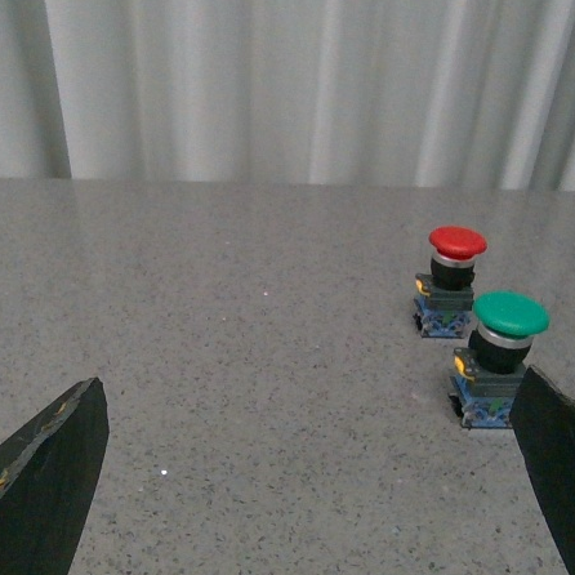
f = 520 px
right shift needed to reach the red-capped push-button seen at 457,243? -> yes
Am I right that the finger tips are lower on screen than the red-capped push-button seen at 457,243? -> yes
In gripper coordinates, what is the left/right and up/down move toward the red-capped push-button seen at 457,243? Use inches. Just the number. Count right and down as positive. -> (5.0, 3.3)
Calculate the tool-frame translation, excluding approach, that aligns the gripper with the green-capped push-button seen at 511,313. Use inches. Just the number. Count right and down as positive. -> (5.0, 3.3)
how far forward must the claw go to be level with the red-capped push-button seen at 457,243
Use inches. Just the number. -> 9.2
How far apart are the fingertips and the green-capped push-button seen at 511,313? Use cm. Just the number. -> 21.1
